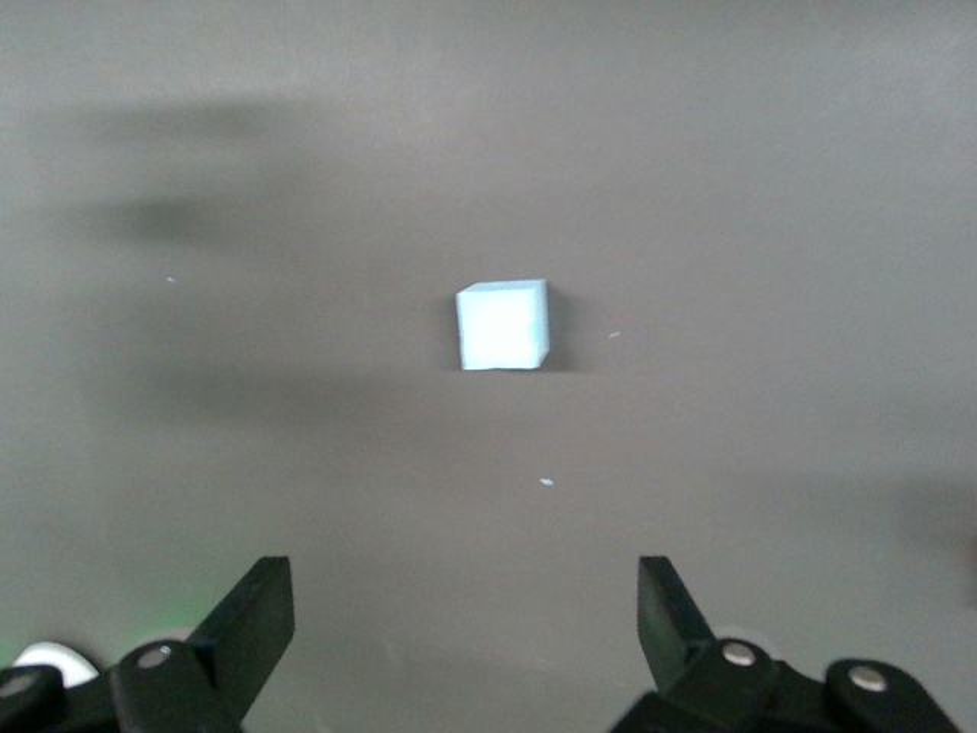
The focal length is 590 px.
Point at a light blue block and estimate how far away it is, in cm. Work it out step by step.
Location: (504, 321)
Opposite edges: (500, 282), (505, 368)
Size in pixels = √((505 - 500)² + (368 - 282)²) = 86 px
Physical size ≈ 6.6 cm
Depth = focal length × physical size / size in pixels = 590 × 6.6 / 86 = 45.3 cm
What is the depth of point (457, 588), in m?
0.590
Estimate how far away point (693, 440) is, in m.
0.505
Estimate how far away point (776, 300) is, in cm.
46.3
